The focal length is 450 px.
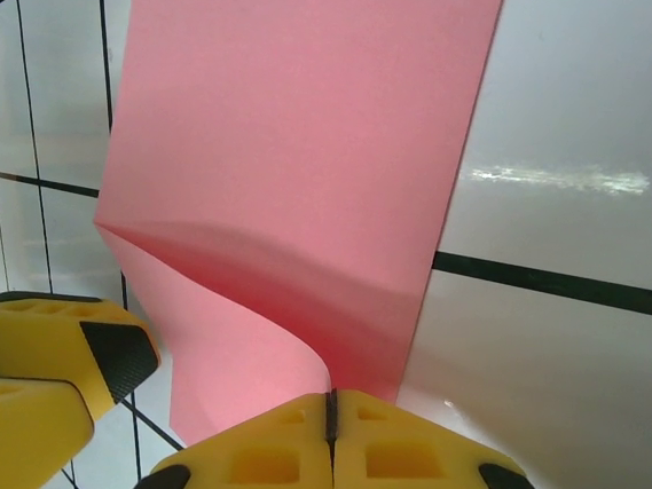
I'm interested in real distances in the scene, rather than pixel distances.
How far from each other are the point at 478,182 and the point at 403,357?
0.140ft

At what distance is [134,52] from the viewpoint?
0.534 feet

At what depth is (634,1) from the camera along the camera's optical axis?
6.7 centimetres

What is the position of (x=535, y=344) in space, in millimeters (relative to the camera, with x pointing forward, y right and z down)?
(83, 39, 18)

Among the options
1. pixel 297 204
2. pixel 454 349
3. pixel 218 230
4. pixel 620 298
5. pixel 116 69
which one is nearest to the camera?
pixel 620 298

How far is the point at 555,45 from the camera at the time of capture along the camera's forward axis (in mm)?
74

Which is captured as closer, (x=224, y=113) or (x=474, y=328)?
(x=474, y=328)

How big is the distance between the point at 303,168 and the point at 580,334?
0.071 meters

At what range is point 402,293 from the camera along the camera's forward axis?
0.329ft

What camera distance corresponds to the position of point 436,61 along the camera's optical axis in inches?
3.47

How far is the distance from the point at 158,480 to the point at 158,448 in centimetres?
16.0

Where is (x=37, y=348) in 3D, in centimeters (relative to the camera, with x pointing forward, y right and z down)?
(14.3, -9.3, 3.4)

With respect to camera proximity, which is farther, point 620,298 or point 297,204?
point 297,204

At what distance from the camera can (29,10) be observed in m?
0.227

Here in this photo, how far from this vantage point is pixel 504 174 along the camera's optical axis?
0.082m

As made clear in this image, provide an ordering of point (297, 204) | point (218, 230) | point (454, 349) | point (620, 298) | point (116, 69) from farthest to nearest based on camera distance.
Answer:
1. point (116, 69)
2. point (218, 230)
3. point (297, 204)
4. point (454, 349)
5. point (620, 298)

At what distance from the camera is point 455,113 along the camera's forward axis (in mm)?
87

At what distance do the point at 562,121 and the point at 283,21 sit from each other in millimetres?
72

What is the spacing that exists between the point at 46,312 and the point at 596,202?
165 millimetres

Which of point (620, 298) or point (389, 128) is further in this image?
point (389, 128)

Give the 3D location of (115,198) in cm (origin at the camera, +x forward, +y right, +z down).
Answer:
(18.9, -8.8, -1.9)

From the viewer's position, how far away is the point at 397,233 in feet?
0.324

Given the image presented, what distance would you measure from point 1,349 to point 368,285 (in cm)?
12.4
